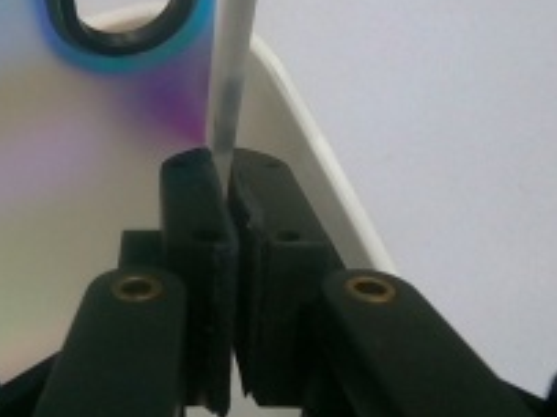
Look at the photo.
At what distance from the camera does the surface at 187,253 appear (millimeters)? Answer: 86 millimeters
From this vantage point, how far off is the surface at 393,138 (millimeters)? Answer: 221 millimeters
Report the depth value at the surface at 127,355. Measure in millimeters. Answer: 65 millimeters
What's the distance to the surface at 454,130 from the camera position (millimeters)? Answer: 228 millimeters
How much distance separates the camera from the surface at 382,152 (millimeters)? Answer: 218 millimeters
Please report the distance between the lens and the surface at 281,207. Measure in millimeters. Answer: 99 millimeters
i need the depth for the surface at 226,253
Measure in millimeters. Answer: 87 millimeters
